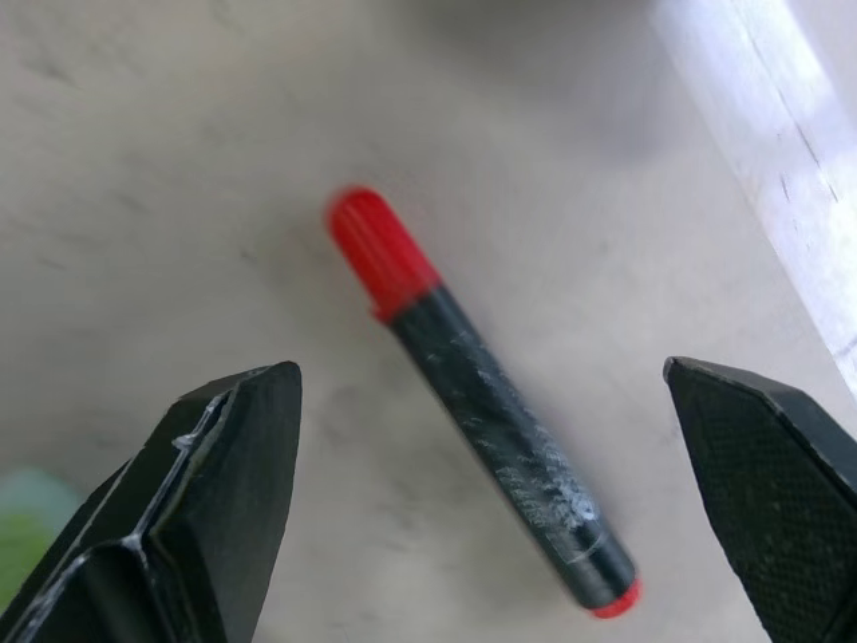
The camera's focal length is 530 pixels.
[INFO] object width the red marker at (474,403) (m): 0.016
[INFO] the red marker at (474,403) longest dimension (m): 0.118
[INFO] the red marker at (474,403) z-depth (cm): 11.9
